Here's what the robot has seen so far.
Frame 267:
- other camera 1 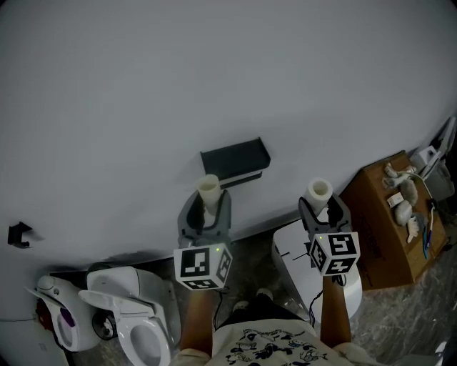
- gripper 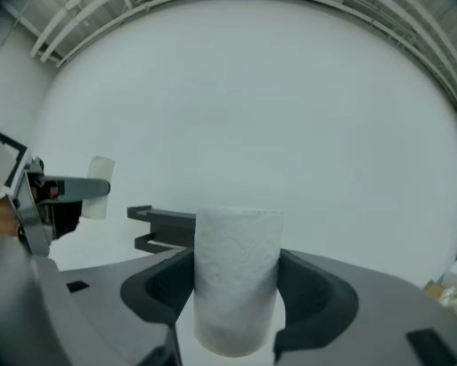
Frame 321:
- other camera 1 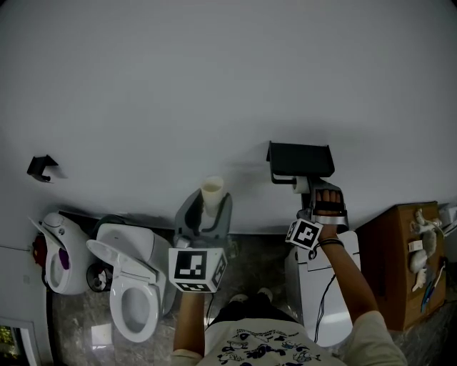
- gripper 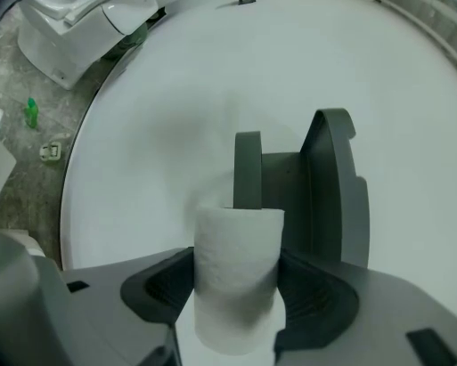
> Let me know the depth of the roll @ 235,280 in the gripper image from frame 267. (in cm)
8.8
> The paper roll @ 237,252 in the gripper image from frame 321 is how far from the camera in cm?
7.3
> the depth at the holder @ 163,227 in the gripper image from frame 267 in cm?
29.6
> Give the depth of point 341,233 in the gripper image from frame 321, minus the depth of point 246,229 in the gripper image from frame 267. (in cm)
-3.4
